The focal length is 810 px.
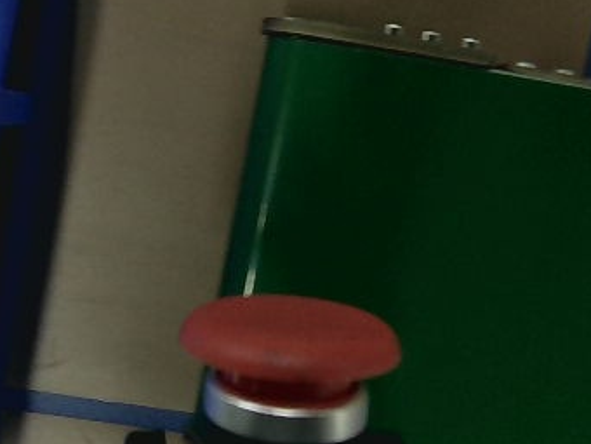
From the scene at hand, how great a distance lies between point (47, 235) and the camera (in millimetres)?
349

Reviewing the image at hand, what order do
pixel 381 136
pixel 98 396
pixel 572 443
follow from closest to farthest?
pixel 381 136 → pixel 572 443 → pixel 98 396

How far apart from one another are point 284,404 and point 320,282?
157mm

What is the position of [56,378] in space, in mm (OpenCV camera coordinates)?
(-108, 71, 358)

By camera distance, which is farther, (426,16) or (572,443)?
(426,16)

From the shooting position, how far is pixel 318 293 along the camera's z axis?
11.58 inches

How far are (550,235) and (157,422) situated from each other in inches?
7.39

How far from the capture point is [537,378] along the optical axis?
0.31m

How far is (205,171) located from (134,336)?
8.1cm

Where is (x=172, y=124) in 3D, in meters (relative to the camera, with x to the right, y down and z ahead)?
(-0.054, -0.043, 0.350)

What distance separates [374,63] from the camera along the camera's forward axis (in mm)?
286

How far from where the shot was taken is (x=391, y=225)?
11.60 inches

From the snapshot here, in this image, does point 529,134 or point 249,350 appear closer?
point 249,350

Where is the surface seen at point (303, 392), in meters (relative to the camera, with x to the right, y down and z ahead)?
(0.001, 0.029, 0.139)

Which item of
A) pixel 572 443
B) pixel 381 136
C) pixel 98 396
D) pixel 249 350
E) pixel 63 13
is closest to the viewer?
pixel 249 350

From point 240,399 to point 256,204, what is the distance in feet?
0.51

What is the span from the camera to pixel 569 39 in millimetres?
366

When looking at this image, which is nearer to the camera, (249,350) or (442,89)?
(249,350)

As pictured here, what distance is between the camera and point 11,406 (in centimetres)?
35.7

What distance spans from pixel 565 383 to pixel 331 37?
153 millimetres

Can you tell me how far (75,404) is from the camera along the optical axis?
0.36 m

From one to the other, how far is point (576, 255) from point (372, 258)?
0.07 m

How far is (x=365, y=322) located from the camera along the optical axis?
5.91 inches
